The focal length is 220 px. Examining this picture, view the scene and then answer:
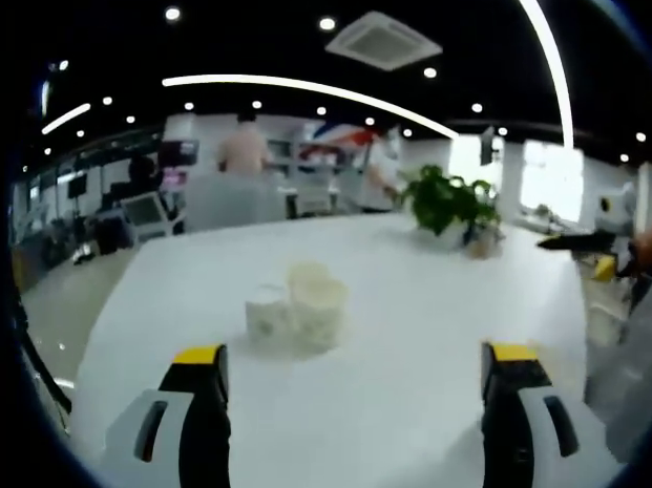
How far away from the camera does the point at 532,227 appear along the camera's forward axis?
210.3 centimetres

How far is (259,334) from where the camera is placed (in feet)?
0.888

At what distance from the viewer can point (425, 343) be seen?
0.970ft

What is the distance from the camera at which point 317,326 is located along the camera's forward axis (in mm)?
270

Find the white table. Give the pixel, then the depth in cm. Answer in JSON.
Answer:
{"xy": [409, 308], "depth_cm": 39.7}

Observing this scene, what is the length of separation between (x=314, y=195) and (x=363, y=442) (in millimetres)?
2938

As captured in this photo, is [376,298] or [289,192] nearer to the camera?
[376,298]

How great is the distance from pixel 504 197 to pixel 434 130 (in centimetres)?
294.7

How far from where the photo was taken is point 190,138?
12.535ft

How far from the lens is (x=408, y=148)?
651.0cm

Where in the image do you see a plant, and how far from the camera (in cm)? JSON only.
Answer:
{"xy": [451, 203], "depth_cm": 65.0}

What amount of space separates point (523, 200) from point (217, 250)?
233.87 inches

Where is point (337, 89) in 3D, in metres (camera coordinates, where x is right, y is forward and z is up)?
(0.129, 3.203, 2.664)

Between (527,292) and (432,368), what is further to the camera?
(527,292)

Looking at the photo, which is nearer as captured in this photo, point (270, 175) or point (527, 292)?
point (527, 292)

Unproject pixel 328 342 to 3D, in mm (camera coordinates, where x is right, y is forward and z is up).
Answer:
(1, 291, -137)

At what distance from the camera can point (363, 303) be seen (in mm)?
415

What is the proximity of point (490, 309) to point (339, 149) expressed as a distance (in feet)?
19.121

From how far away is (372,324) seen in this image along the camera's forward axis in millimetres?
352
